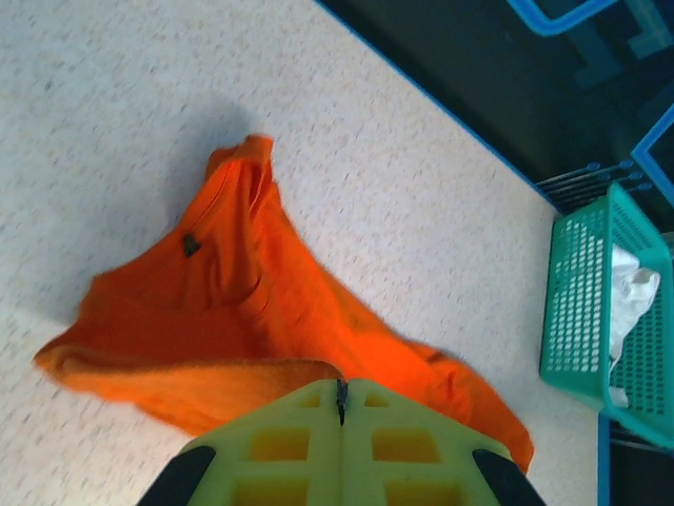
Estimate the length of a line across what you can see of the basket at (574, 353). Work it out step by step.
Real size ≈ 31.9 cm
Opposite edges: (607, 194), (607, 414)
Size in pixels = 414 - 194 = 220 px
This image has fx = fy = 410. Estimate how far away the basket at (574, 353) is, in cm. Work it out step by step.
Depth = focal length * real size / size in pixels = 410 * 31.9 / 220 = 59.5 cm
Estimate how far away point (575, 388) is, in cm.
55.7
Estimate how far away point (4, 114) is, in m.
0.274
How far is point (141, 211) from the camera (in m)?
0.316
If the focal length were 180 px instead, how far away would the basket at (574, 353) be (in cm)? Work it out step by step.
Depth = focal length * real size / size in pixels = 180 * 31.9 / 220 = 26.1 cm
